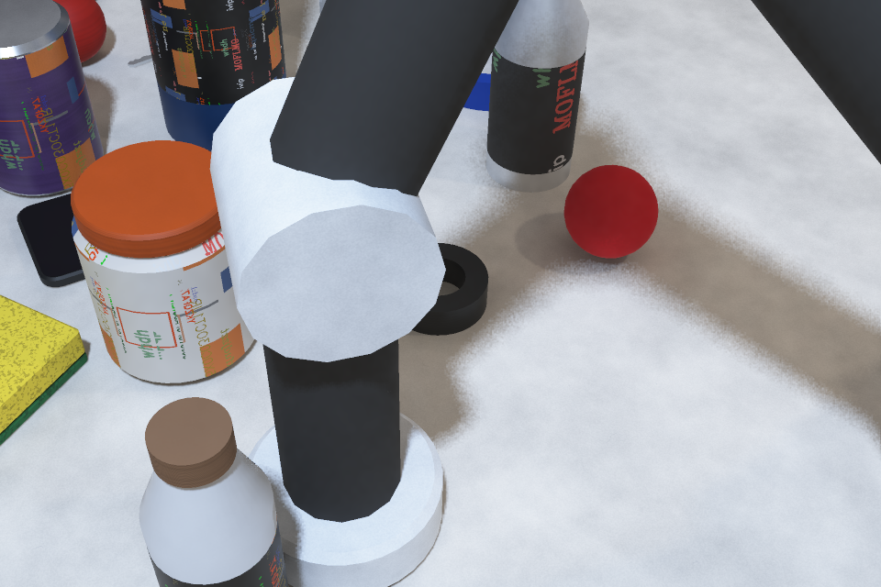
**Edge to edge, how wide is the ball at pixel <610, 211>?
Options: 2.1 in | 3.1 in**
2.1 in

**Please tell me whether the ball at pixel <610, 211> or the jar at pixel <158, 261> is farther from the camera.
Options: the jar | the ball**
the ball

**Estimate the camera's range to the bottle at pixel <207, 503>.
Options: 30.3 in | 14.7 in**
14.7 in

